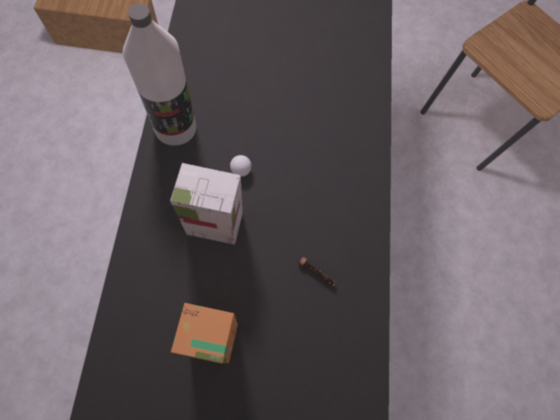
which one is more distant the bolt @ (316, 271) or the box @ (208, 203) The bolt
Which is more close to camera, the surface at (137, 129) or the bottle @ (159, 77)? The bottle @ (159, 77)
What depth does the camera see the surface at (118, 50) at? 1.998 m
I need to know if the surface at (376, 113) is closer than 0.49 m to the camera. True or false? False
